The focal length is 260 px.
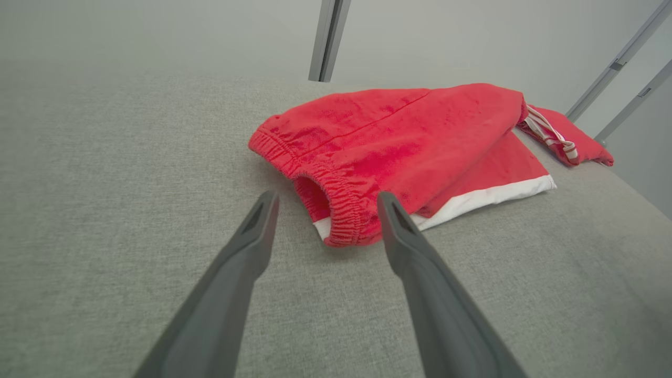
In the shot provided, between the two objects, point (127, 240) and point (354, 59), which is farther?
point (354, 59)

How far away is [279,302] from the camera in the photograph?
0.146 m

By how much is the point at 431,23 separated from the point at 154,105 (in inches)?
26.77

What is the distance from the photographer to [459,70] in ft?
2.534

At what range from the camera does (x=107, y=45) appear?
1.716ft

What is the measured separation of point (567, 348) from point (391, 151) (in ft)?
0.615

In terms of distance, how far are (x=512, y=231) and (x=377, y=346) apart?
0.172m

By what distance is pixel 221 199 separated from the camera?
181mm

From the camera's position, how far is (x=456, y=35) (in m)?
0.696

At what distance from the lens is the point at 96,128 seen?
20.7cm

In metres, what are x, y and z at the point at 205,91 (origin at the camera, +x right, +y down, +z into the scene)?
(-0.148, -0.101, 0.293)

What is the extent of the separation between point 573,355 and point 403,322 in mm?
129

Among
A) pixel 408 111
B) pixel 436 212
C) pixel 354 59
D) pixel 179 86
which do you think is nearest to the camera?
pixel 436 212

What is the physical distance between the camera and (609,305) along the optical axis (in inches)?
8.13

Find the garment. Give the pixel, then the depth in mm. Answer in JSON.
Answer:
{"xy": [410, 136], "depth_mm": 217}

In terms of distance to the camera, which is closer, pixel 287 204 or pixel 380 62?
pixel 287 204

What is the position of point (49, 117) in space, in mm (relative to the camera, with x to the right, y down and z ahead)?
(-243, -52, 206)

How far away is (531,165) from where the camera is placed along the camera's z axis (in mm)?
280
